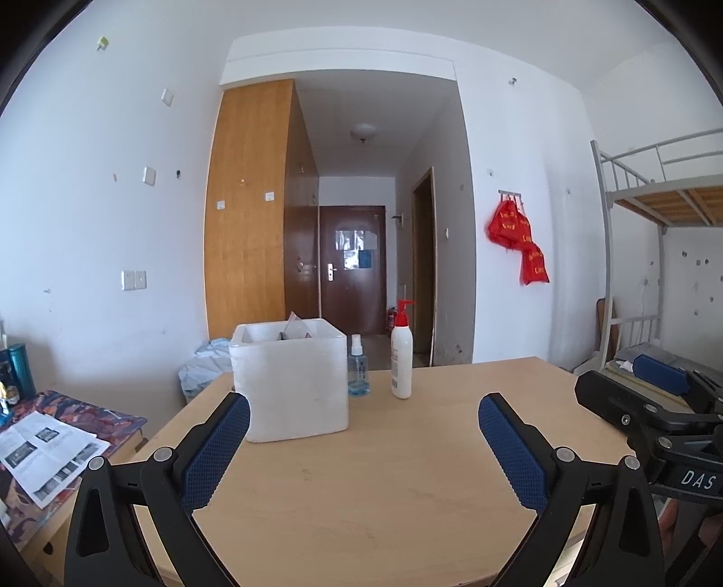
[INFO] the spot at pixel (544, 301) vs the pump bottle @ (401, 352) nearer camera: pump bottle @ (401, 352)
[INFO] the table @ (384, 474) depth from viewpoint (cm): 32
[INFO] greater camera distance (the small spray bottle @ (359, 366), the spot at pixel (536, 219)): spot at pixel (536, 219)
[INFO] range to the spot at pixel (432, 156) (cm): 234
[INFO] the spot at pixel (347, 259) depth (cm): 421
